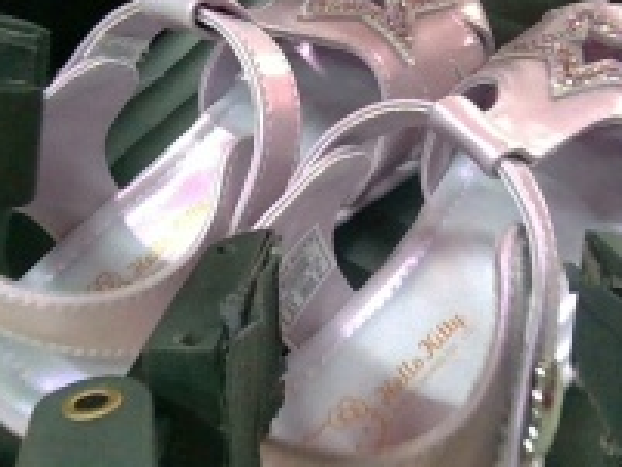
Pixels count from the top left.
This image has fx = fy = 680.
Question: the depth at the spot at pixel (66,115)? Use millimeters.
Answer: 175

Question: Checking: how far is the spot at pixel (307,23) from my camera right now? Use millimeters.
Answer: 195

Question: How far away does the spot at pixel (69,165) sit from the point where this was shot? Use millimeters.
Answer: 179

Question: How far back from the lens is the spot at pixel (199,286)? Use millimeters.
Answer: 85

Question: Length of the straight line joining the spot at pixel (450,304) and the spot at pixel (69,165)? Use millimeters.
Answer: 103

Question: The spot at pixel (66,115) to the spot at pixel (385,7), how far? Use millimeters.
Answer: 95

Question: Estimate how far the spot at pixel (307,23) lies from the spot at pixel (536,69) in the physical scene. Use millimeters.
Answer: 68

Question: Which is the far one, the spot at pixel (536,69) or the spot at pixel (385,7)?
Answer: spot at pixel (385,7)

